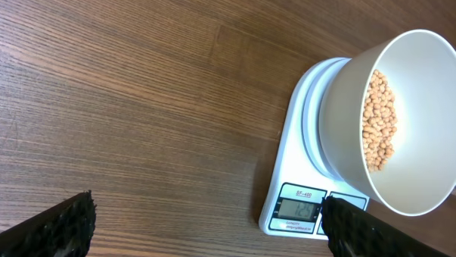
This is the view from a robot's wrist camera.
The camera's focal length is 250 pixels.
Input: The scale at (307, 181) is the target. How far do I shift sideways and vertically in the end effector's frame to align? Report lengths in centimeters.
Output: To line the gripper up with the scale at (307, 181) in its own frame, it should move 10.3 cm to the right and 10.6 cm down.
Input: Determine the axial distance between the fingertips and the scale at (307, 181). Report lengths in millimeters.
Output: About 143 mm.
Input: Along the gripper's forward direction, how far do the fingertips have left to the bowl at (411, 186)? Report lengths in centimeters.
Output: I'd say 12.4 cm.
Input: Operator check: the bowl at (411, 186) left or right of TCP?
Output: Confirmed: right.
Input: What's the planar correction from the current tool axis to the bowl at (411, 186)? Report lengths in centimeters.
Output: The in-plane displacement from the gripper axis to the bowl at (411, 186) amounts to 20.3 cm to the right and 9.7 cm down.
